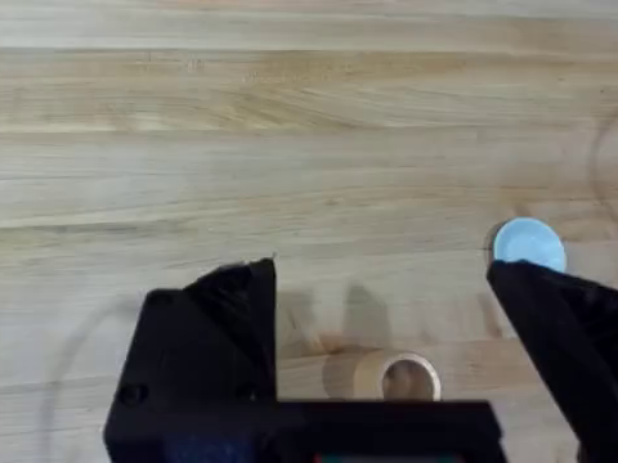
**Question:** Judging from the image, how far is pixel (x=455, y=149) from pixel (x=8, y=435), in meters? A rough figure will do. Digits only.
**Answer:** 0.50

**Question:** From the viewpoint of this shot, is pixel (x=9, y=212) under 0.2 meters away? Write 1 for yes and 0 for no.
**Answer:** 0

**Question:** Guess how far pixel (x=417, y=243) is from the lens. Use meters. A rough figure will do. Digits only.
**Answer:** 0.48

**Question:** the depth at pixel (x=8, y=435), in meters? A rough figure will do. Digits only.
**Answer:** 0.37

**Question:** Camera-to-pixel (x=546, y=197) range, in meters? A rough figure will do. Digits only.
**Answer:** 0.53

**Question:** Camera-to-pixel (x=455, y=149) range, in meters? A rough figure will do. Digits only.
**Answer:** 0.52

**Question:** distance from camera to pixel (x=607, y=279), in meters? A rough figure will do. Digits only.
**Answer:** 0.52

